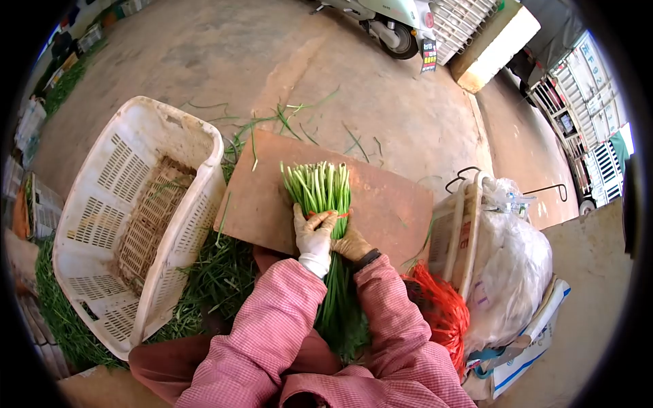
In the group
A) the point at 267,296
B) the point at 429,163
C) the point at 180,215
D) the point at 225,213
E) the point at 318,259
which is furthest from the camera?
the point at 429,163

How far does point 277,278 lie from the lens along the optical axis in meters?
0.318

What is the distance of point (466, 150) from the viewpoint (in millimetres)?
1196

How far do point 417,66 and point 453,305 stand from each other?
1818mm

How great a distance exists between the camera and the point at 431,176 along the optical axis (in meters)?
1.028

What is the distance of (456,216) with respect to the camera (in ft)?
1.847

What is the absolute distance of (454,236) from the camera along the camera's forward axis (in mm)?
539

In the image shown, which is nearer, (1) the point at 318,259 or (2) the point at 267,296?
(2) the point at 267,296

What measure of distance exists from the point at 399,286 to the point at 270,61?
131.9 cm

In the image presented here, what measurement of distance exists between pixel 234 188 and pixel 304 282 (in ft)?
1.007

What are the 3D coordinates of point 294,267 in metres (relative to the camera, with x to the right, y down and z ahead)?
(-0.041, 0.097, 0.319)

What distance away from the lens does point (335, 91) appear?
3.489 ft

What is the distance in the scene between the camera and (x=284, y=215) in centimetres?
49.8

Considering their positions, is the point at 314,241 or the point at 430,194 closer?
the point at 314,241

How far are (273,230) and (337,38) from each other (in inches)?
61.54

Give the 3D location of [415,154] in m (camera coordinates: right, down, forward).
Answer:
(0.529, -0.292, 1.056)

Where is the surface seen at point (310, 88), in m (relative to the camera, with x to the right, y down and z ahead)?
(-0.058, -0.652, 1.025)

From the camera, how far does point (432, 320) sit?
0.438 metres

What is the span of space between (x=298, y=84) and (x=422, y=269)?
107.5 cm

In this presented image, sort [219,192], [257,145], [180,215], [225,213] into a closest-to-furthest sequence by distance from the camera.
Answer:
[180,215] < [225,213] < [257,145] < [219,192]

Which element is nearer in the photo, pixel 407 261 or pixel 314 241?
pixel 314 241

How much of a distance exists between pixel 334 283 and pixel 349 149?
70.1 cm

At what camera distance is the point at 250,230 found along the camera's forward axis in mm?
469
